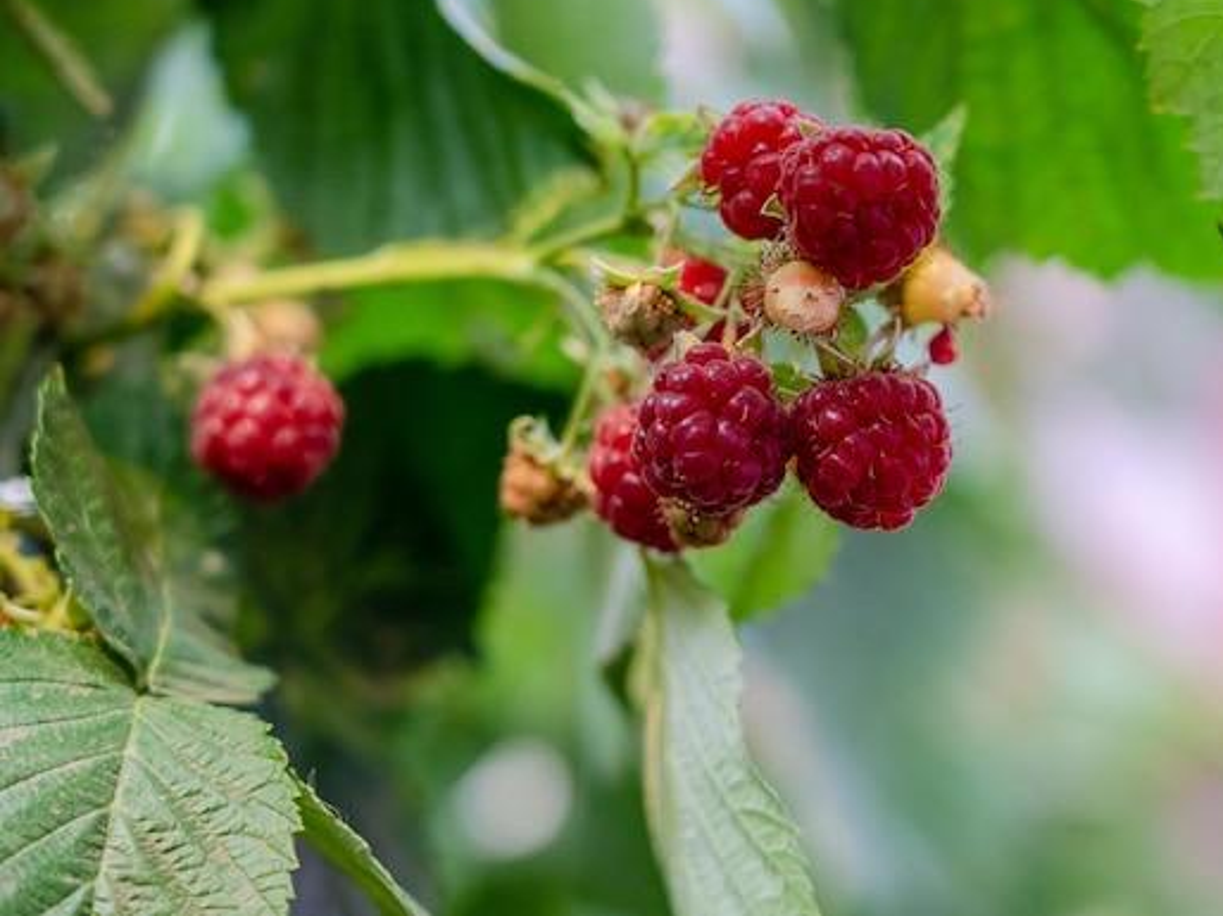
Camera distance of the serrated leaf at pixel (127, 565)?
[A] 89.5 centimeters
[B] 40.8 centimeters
[B]

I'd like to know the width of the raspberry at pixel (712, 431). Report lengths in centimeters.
1.6 centimeters

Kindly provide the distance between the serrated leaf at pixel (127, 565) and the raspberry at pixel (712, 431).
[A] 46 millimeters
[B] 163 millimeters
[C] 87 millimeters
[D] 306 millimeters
[C]

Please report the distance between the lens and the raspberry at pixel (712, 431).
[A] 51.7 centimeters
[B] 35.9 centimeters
[B]

